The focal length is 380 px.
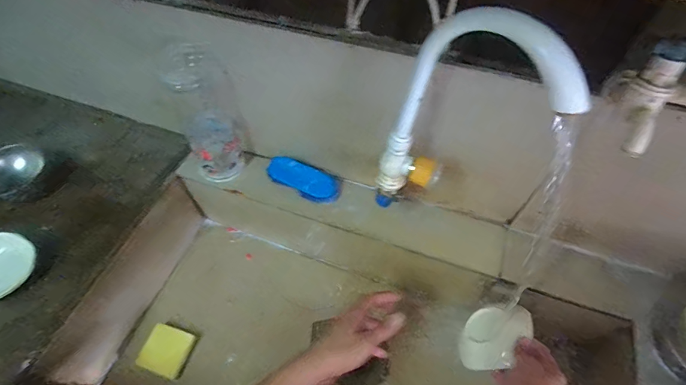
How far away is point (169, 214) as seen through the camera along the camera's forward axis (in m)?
0.72

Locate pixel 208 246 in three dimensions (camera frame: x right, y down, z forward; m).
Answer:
(-0.283, 0.112, 0.786)

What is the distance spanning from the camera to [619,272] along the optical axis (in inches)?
24.65

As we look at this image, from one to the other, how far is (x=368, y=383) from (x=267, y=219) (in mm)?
440

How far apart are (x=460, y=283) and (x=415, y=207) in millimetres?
153

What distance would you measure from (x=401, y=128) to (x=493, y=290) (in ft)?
1.16

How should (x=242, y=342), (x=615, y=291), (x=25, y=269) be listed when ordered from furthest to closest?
(x=242, y=342)
(x=615, y=291)
(x=25, y=269)

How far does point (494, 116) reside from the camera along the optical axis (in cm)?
54.8

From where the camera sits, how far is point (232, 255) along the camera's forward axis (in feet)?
2.55

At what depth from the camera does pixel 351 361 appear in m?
0.45

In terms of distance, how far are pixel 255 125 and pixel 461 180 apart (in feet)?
1.22

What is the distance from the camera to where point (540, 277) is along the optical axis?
0.66 meters

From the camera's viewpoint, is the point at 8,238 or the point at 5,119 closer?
the point at 8,238

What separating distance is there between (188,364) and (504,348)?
0.52 meters

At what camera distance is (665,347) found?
509 millimetres

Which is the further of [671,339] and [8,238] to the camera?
[8,238]

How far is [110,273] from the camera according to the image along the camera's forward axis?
1.985ft

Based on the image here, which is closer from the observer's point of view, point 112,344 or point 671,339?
point 671,339

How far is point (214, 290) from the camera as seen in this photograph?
0.74 meters

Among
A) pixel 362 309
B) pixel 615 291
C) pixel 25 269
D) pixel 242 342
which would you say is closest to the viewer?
pixel 362 309

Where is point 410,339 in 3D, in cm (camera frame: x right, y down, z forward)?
(12.0, 26.3, 68.6)

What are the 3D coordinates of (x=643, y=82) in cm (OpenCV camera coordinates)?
(26.0, -9.6, 33.6)

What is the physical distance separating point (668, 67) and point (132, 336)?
2.766 ft
